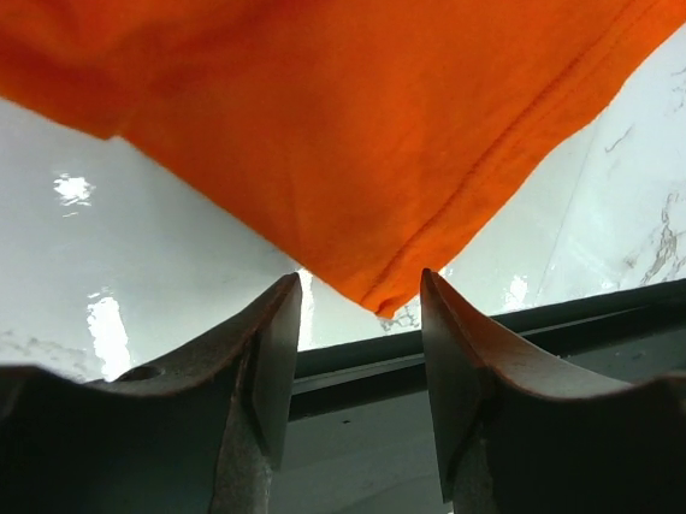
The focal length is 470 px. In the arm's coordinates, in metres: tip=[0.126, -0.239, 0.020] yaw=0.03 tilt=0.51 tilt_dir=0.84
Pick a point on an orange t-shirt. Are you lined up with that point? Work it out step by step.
Orange t-shirt: pixel (360, 92)
Going straight down, the gripper lands at: (345, 266)
Gap right in the picture ≈ 0.005 m
Gap up in the picture ≈ 0.058 m
Picture right, in the arm's axes = (cos(yaw), sin(yaw)) = (cos(0.03), sin(0.03)) = (1.000, 0.030)
Picture up, in the arm's axes = (-sin(yaw), cos(yaw)) = (-0.030, 1.000)
Move = gap right × picture right + gap up × picture up = 0.005 × (1.000, 0.030) + 0.058 × (-0.030, 1.000) = (0.003, 0.058) m
Goal = tip + move = (0.126, -0.239) + (0.003, 0.058) = (0.129, -0.181) m
Length of the move = √(0.003² + 0.058²) = 0.058 m
Lined up (within 0.02 m)? 0.058 ≥ 0.02, so no
